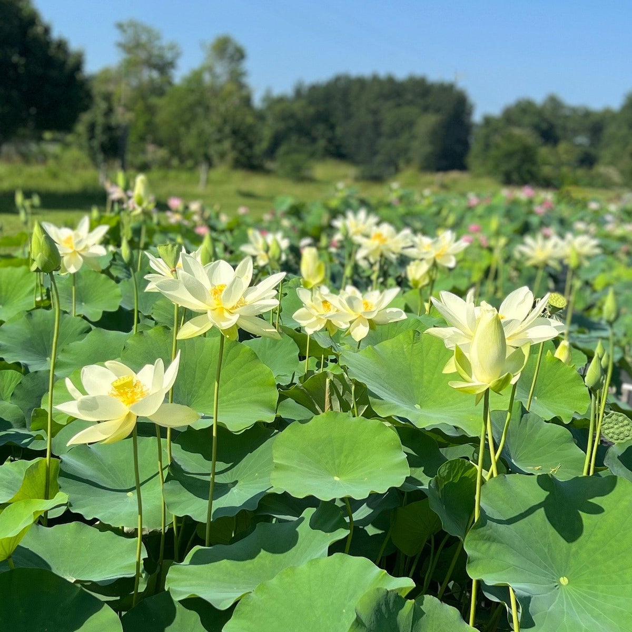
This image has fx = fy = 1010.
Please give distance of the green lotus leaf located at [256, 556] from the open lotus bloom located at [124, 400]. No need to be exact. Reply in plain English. The 3D distance between the green lotus leaf located at [256, 556] and the open lotus bloom located at [124, 400] comes to 1 foot.
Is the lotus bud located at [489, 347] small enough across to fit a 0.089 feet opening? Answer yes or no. No
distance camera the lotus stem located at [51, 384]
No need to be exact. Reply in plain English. The distance between the lens and the lotus stem located at [51, 384] is 6 feet.
